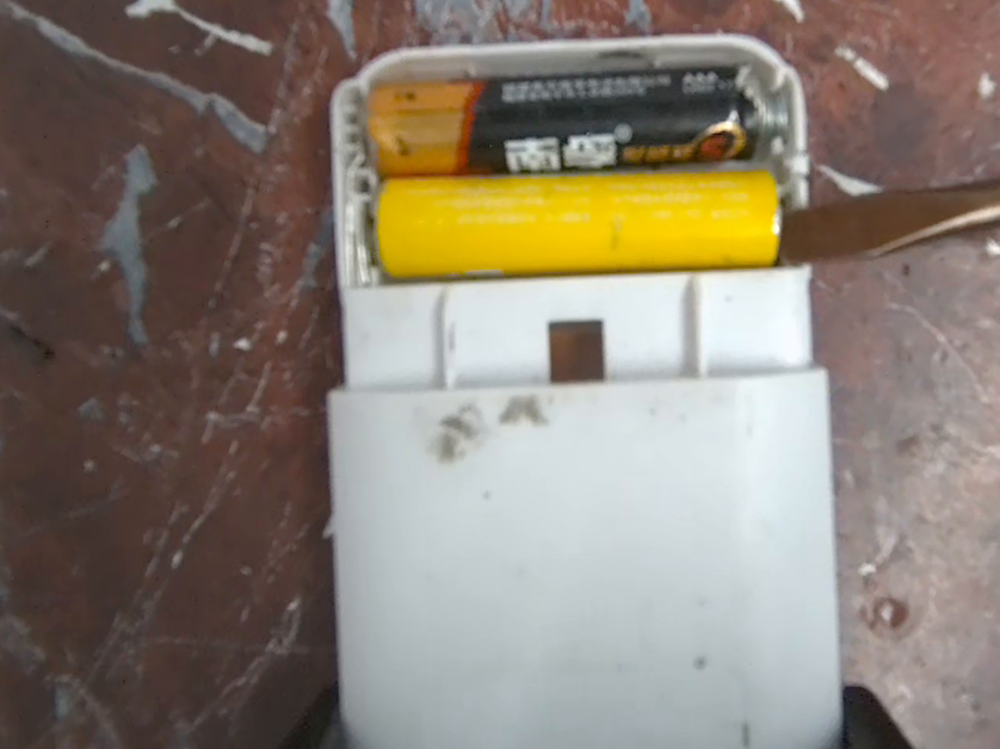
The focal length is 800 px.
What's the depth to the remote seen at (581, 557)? 0.081 metres
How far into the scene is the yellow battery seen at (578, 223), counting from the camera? 0.084 metres
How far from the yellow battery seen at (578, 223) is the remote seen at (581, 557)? 0.032 metres
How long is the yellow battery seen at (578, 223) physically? 0.042 metres
